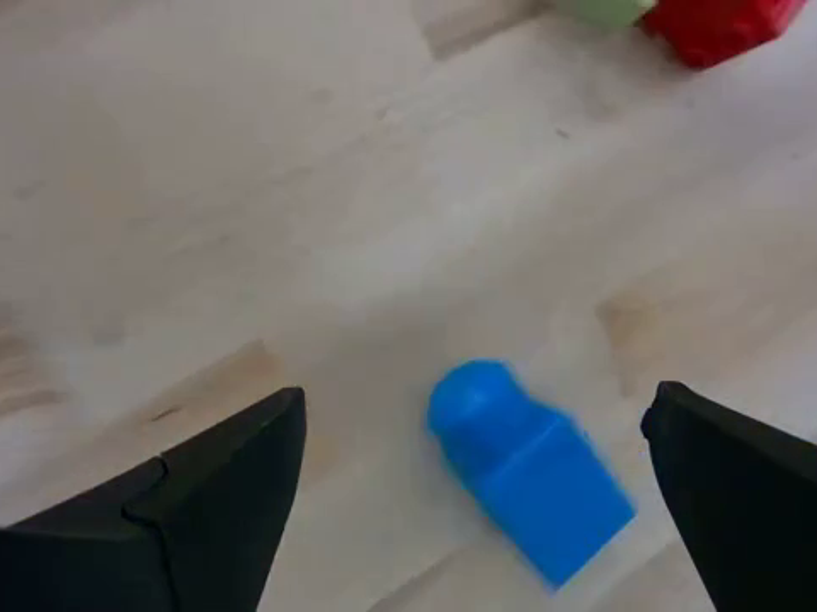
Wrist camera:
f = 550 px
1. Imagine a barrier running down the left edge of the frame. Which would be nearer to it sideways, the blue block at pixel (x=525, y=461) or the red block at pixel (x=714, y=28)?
The blue block.
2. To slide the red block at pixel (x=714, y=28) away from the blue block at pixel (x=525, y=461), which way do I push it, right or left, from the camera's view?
Right.
